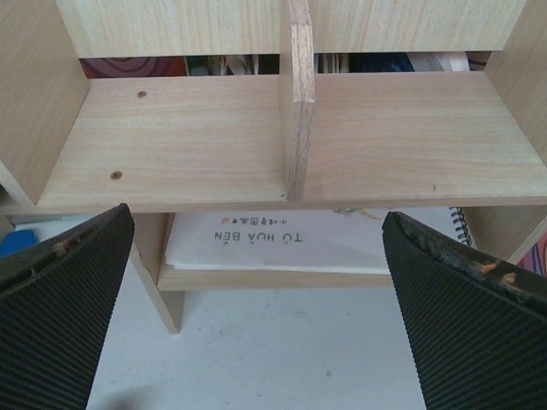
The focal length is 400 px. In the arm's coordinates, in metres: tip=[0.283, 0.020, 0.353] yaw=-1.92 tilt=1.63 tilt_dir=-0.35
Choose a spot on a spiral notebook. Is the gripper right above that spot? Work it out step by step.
Spiral notebook: pixel (318, 242)
Spot straight below the gripper: (264, 326)
Offset right in the picture ≈ 0.048 m
Offset up in the picture ≈ 0.123 m
Picture right, in the arm's axes = (cos(yaw), sin(yaw)) = (cos(-1.92), sin(-1.92)) = (-0.342, -0.940)
Picture up, in the arm's axes = (-sin(yaw), cos(yaw)) = (0.940, -0.342)
Move = offset right · picture right + offset up · picture up = 0.048 · (-0.342, -0.940) + 0.123 · (0.940, -0.342) = (0.099, -0.087) m
Target = tip + move = (0.283, 0.020) + (0.099, -0.087) = (0.382, -0.067) m
Length of the move = √(0.099² + (-0.087)²) = 0.132 m
Lined up (within 0.02 m)? 0.132 ≥ 0.02, so no
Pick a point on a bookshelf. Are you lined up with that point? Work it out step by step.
Bookshelf: pixel (489, 141)
Spot straight below the gripper: (264, 326)
Offset right in the picture ≈ 0.174 m
Offset up in the picture ≈ 0.141 m
Picture right, in the arm's axes = (cos(yaw), sin(yaw)) = (cos(-1.92), sin(-1.92)) = (-0.342, -0.940)
Picture up, in the arm's axes = (-sin(yaw), cos(yaw)) = (0.940, -0.342)
Move = offset right · picture right + offset up · picture up = 0.174 · (-0.342, -0.940) + 0.141 · (0.940, -0.342) = (0.073, -0.212) m
Target = tip + move = (0.283, 0.020) + (0.073, -0.212) = (0.356, -0.192) m
Length of the move = √(0.073² + (-0.212)²) = 0.224 m
Lined up (within 0.02 m)? 0.224 ≥ 0.02, so no
